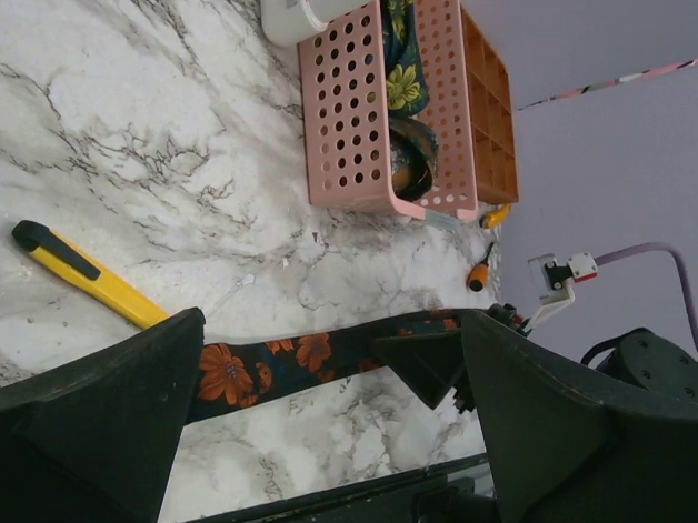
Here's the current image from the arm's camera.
The depth of the point at (631, 29) minus the depth of the point at (179, 446) comes out to 0.511 meters.
In the real scene, the point at (626, 267) and the point at (65, 56) are separated by 0.862 meters, point to point.
In this image, the point at (125, 217) is behind the point at (498, 483) by roughly 0.126 meters.
From where the picture was taken, the point at (257, 475) is about 0.303 meters away.
The difference in camera distance, the point at (626, 267) minus the point at (65, 56), is 0.561 meters.
The Euclidean distance from the point at (631, 29) to the point at (498, 483) measures 0.930 meters.
